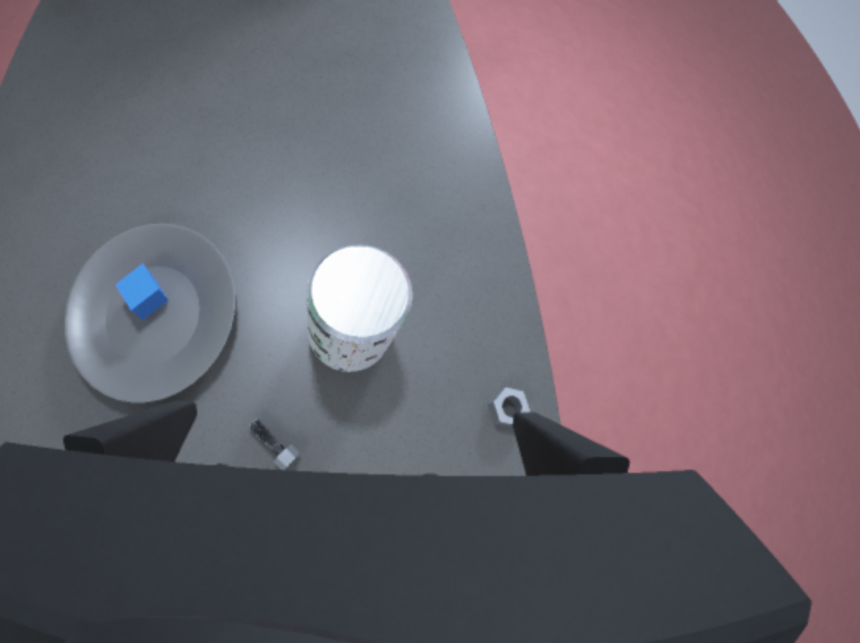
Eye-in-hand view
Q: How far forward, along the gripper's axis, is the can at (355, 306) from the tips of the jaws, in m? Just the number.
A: 0.198
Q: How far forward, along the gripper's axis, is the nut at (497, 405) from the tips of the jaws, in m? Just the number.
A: 0.269
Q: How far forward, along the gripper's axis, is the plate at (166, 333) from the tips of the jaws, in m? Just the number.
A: 0.267
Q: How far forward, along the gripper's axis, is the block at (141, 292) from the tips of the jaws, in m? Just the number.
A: 0.253
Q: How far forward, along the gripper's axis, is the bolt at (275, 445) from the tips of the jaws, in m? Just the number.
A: 0.225
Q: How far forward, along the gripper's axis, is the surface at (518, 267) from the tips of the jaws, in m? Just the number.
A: 0.364
